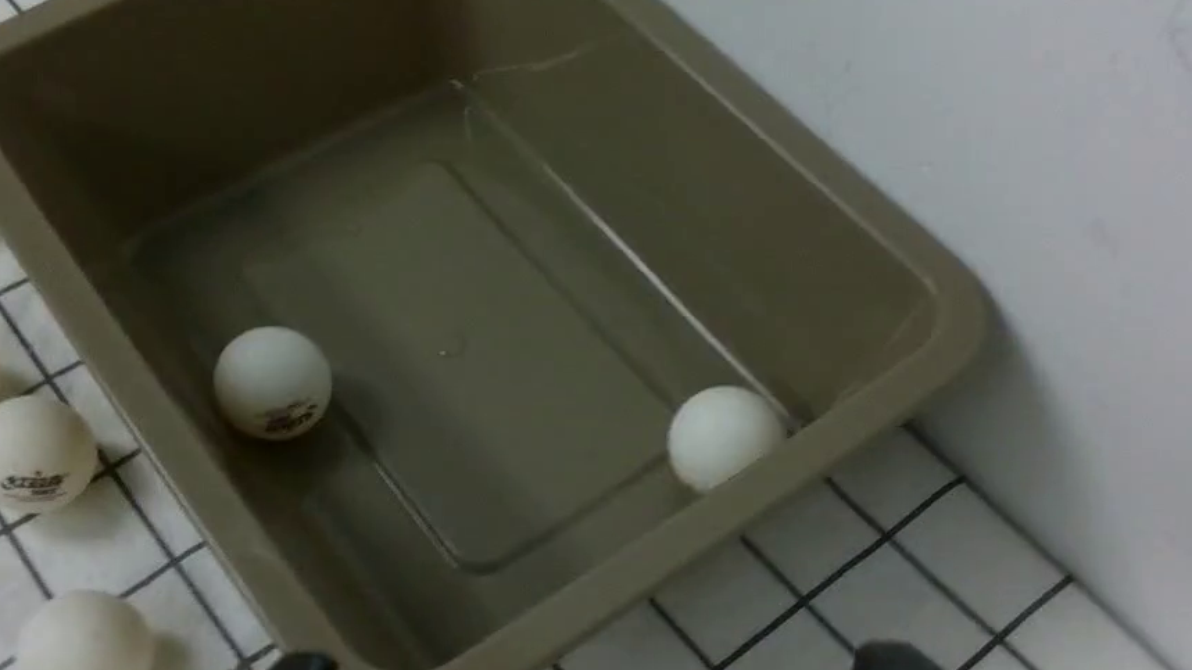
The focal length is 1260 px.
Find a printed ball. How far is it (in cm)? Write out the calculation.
Pixel: (272, 382)
Edges: (213, 384), (332, 384)
Size in the image = 332 − 213 = 119 px
True size ≈ 4.0 cm
Depth = focal length × true size ÷ size in the image = 1260 × 4.0 ÷ 119 = 42.4 cm
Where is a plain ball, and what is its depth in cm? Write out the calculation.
Pixel: (725, 436)
Edges: (670, 465), (766, 401)
Size in the image = √((766 − 670)² + (465 − 401)²) = 115 px
True size ≈ 3.9 cm
Depth = focal length × true size ÷ size in the image = 1260 × 3.9 ÷ 115 = 42.7 cm
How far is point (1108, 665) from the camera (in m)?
0.40
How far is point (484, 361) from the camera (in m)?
0.47
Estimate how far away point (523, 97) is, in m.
0.52
